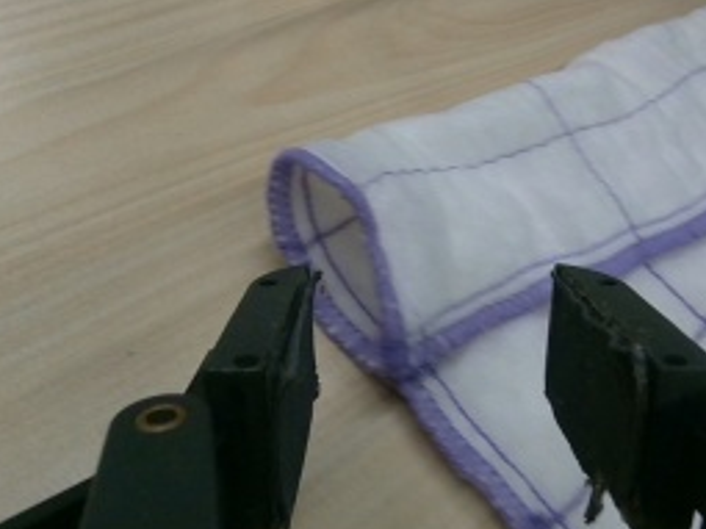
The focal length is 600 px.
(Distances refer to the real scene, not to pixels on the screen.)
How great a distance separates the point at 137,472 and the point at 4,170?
129mm

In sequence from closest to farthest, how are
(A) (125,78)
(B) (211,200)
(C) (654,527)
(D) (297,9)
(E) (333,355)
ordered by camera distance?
(C) (654,527) < (E) (333,355) < (B) (211,200) < (A) (125,78) < (D) (297,9)

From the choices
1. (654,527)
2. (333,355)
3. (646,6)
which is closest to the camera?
(654,527)

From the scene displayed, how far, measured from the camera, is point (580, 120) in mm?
206

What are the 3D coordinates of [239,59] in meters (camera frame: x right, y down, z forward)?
(-0.037, -0.067, 0.199)

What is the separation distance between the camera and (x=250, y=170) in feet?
0.568

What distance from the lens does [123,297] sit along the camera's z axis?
0.145 meters

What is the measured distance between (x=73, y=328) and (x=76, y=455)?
0.029 metres

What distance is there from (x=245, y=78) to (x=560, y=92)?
10.8 centimetres

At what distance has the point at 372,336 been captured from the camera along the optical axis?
14.6cm

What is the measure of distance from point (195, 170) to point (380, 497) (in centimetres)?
10.0

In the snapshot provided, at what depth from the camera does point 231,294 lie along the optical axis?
15.0 cm

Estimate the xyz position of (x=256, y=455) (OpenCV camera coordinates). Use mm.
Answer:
(-11, 22, 71)

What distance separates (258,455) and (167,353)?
0.244ft

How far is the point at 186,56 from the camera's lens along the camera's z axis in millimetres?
195

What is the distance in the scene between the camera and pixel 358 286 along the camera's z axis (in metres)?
0.150

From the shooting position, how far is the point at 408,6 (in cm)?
23.2

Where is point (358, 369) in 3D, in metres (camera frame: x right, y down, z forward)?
(0.001, 0.025, 0.144)

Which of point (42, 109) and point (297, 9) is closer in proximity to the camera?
point (42, 109)

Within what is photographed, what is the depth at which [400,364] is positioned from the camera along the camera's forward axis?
14.2 centimetres

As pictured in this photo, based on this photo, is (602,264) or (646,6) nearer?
(602,264)

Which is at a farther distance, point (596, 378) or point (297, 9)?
point (297, 9)
